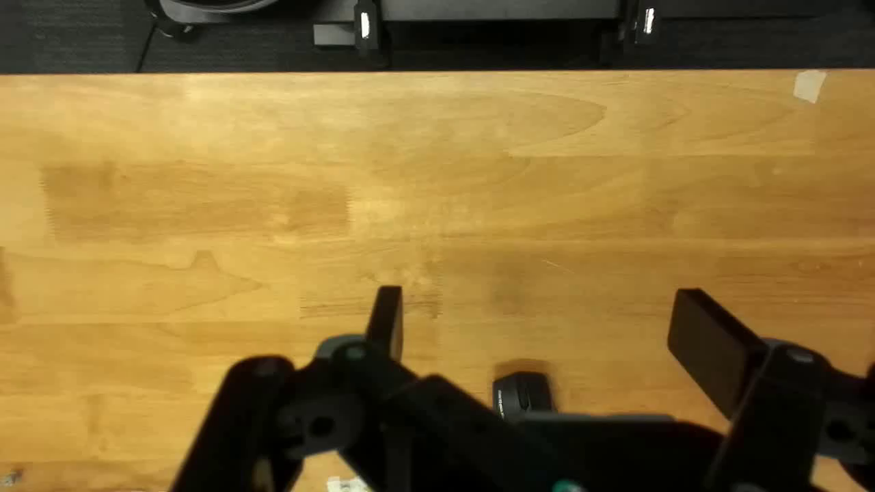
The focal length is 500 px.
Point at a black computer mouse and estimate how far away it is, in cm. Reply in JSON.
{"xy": [521, 390], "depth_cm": 48.1}
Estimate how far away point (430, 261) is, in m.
0.468
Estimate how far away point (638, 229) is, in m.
0.460
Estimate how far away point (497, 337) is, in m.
0.488
